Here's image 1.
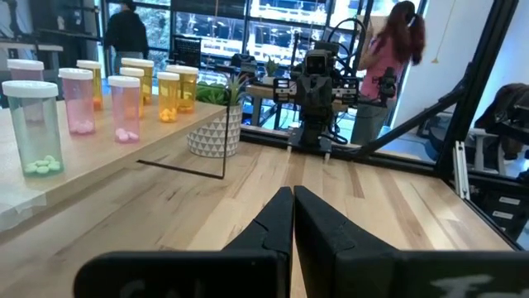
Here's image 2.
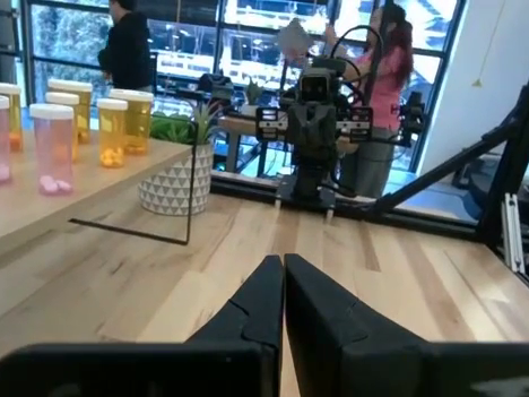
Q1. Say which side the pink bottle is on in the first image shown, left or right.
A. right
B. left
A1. B

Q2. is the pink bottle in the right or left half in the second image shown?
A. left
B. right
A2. A

